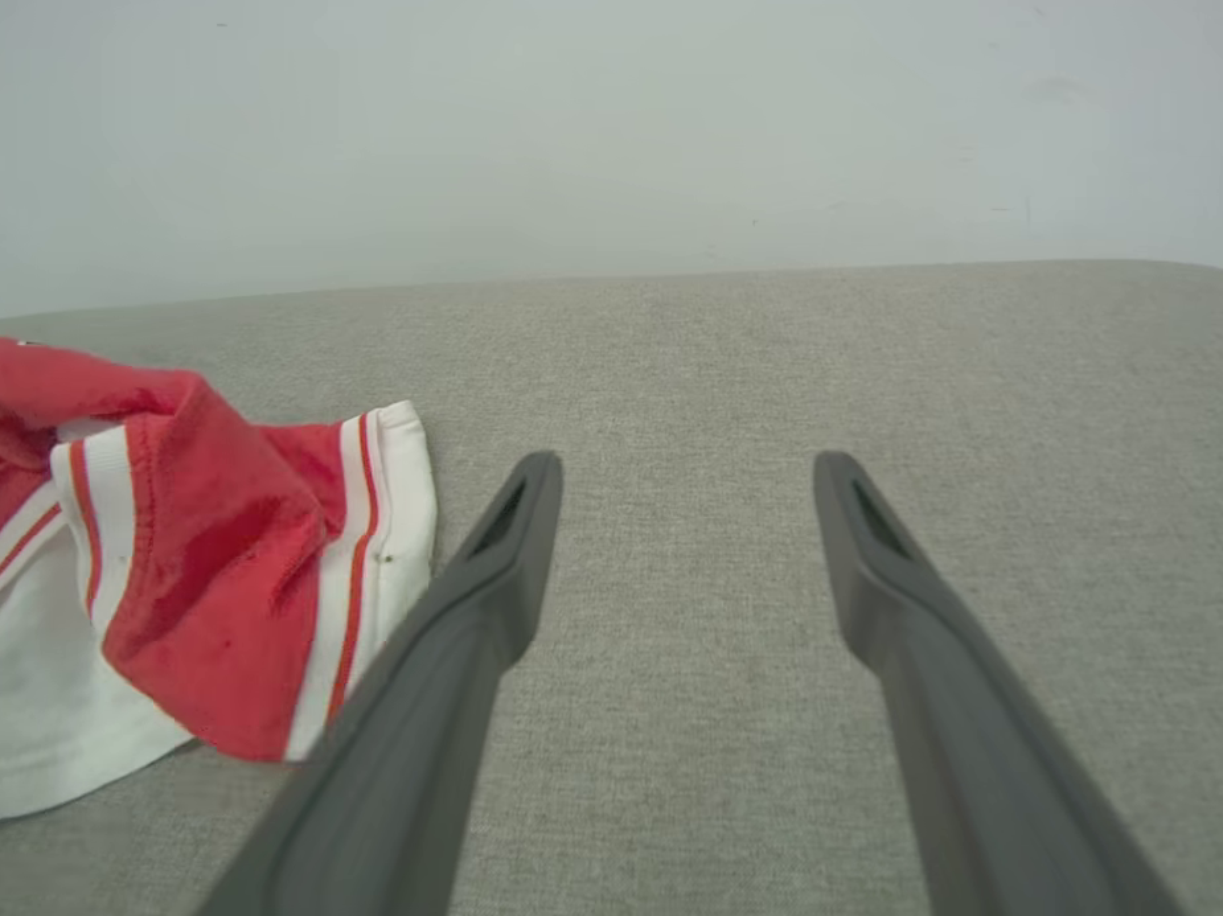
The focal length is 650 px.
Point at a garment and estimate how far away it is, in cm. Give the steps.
Position in the image: (132, 563)
Opposite edges: (95, 787), (161, 371)
Size in the image = sqrt((161 - 95)**2 + (787 - 371)**2) = 421 px
Real size ~ 13.2 cm
Distance from the camera = focal length * real size / size in the image = 650 * 13.2 / 421 = 20.4 cm
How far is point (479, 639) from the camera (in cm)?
7.5
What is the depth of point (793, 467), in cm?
26.5
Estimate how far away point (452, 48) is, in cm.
49.0
